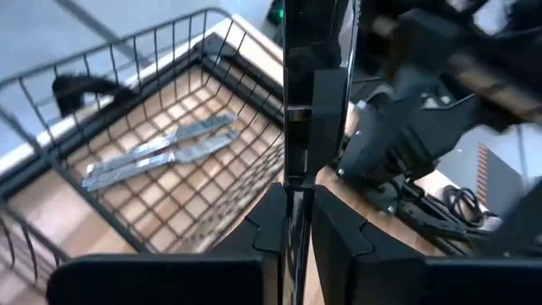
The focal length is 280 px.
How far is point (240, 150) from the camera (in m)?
0.434
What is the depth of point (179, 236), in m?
0.339
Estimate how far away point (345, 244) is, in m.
0.065
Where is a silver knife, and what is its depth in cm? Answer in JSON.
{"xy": [189, 131], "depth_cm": 40.7}
